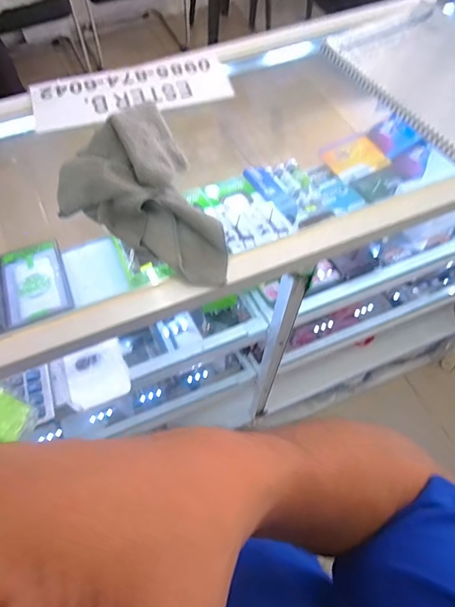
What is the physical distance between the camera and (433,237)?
75.4 cm

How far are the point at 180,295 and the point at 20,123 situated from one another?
366 mm

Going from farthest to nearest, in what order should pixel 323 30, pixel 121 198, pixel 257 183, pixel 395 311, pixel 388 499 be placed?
1. pixel 395 311
2. pixel 257 183
3. pixel 323 30
4. pixel 121 198
5. pixel 388 499

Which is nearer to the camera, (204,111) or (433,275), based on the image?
(204,111)

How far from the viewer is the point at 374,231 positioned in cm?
49.0

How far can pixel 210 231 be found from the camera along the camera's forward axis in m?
0.454

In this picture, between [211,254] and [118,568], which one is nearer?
[118,568]

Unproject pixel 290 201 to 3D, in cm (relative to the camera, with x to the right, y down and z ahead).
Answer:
(12.1, -19.7, 81.4)

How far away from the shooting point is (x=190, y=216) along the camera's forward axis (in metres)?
0.458

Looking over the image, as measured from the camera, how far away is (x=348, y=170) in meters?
0.899

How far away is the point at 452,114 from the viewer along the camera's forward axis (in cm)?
59.6

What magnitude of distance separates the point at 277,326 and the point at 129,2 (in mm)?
2296

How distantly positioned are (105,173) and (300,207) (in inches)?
19.57

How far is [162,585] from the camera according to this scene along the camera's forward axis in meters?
0.084

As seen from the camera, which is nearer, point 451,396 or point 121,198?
point 121,198

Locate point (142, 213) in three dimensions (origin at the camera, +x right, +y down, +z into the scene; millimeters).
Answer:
(-93, -98, 454)

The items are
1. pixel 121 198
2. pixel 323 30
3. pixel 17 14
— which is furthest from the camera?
pixel 17 14

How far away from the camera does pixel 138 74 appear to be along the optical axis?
62.0cm

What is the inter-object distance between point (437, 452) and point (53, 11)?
2.380 meters

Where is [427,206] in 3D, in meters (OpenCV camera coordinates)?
(0.240, -0.117, 0.509)

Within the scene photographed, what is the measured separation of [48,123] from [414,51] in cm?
54.0

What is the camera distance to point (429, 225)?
0.728 metres

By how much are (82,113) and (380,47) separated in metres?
0.457
